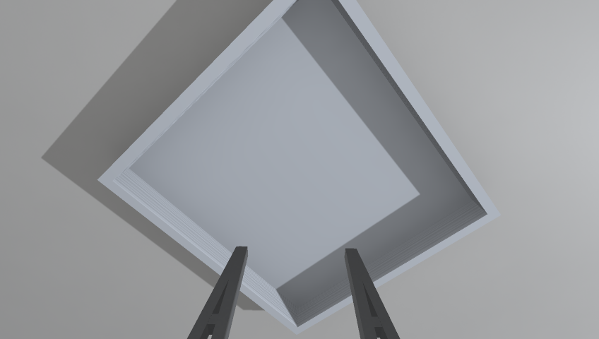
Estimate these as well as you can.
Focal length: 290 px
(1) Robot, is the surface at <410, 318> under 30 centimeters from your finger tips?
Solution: yes
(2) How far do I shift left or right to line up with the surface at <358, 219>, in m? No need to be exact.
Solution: right by 0.04 meters
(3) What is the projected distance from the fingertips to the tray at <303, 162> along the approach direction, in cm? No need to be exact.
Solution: 9 centimeters
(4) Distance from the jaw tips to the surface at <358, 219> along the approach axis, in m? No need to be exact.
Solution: 0.09 meters
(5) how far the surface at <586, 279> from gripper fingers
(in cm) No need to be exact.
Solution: 26 centimeters
